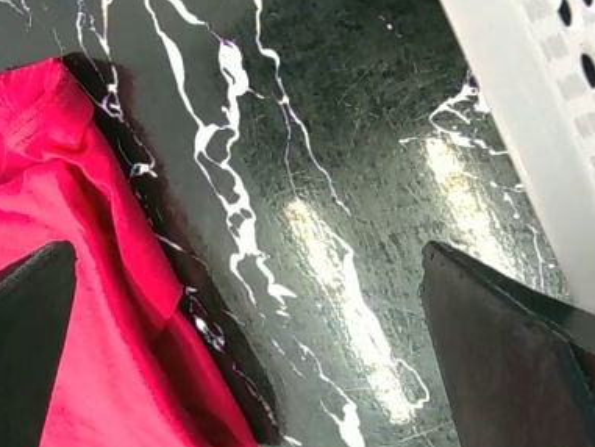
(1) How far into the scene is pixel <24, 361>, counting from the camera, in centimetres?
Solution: About 11.6 cm.
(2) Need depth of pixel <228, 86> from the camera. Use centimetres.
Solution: About 23.1 cm.
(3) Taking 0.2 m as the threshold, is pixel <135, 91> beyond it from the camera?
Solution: Yes.
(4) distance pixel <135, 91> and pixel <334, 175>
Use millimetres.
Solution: About 98 mm.
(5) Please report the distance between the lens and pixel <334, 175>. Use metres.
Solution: About 0.223 m.
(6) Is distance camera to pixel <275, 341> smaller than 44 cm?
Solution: Yes.
